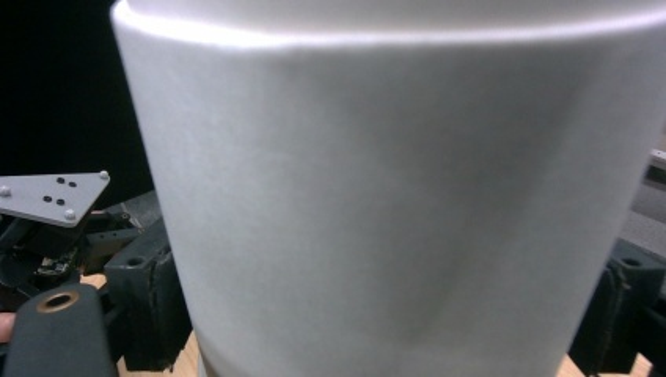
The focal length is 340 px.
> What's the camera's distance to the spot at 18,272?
0.216 meters.
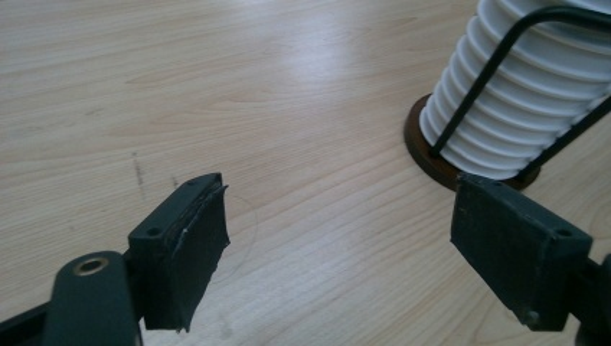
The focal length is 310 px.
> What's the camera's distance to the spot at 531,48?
0.155 meters.
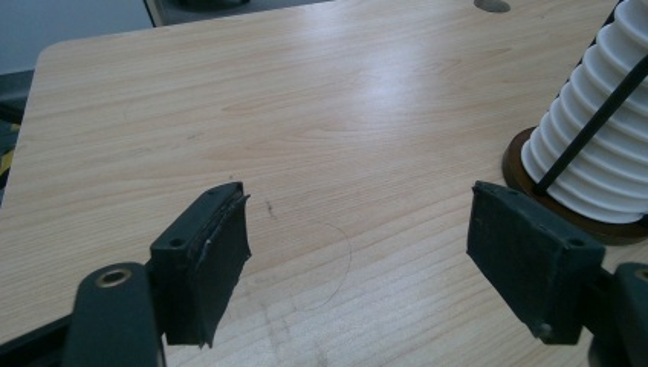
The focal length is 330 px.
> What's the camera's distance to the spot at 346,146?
0.267 meters.
